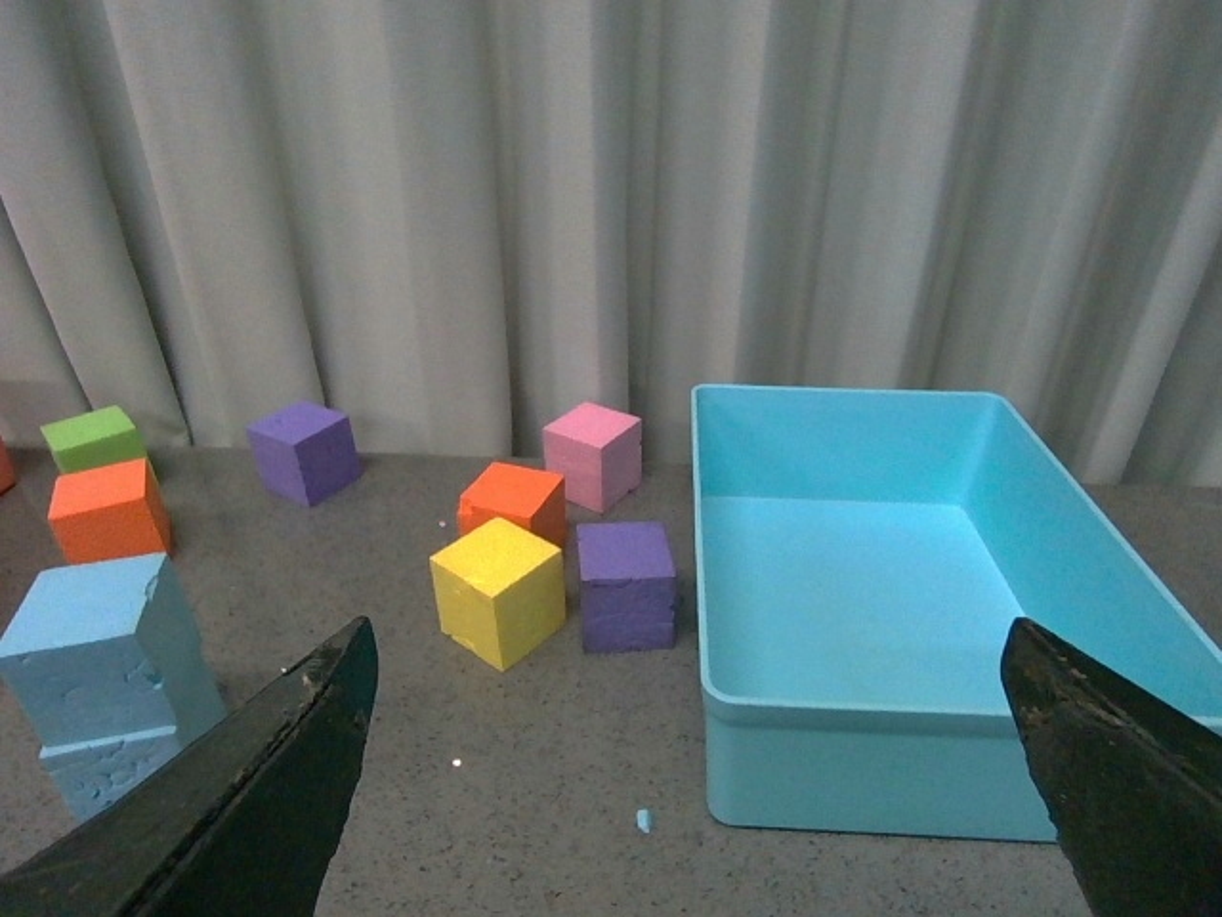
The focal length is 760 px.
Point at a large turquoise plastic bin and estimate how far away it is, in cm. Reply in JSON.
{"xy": [881, 530], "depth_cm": 59.8}
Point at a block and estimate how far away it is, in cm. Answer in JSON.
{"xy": [499, 581], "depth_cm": 44.9}
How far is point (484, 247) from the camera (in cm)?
63.0
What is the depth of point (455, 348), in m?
0.66
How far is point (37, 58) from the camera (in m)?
0.55
